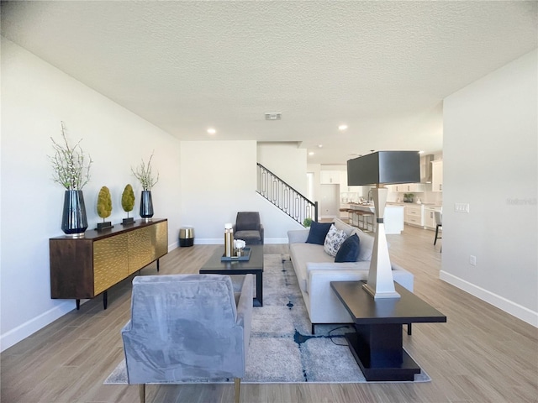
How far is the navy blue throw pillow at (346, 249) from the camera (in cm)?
253.9
